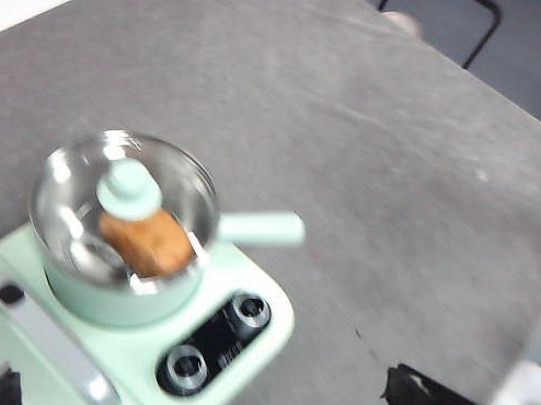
Please say if the steamer at (121, 297) is on the left or right of the tool.
[A] right [B] left
[B]
If we only count the gripper's forward direction, how far is the steamer at (121, 297) from the fingertips?
[A] 0.627 m [B] 0.246 m [C] 0.393 m [D] 0.154 m
[B]
